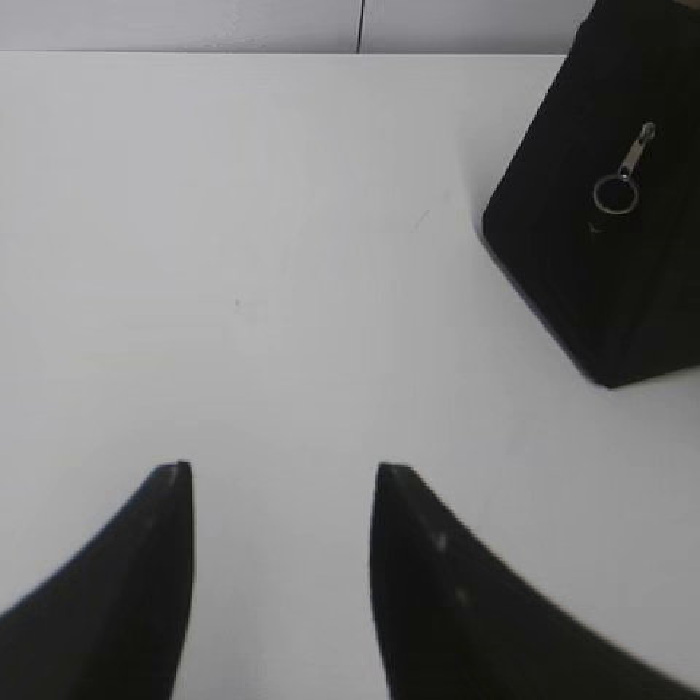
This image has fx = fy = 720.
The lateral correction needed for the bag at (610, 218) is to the right.
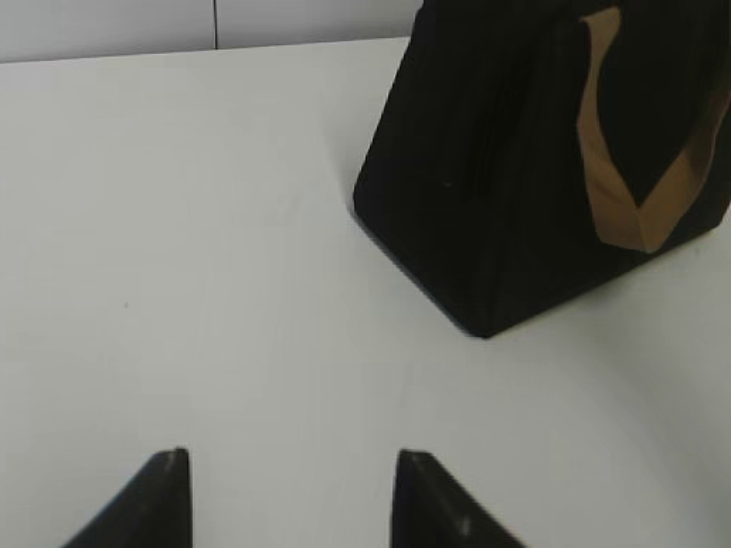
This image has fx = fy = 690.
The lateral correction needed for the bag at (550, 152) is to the right.
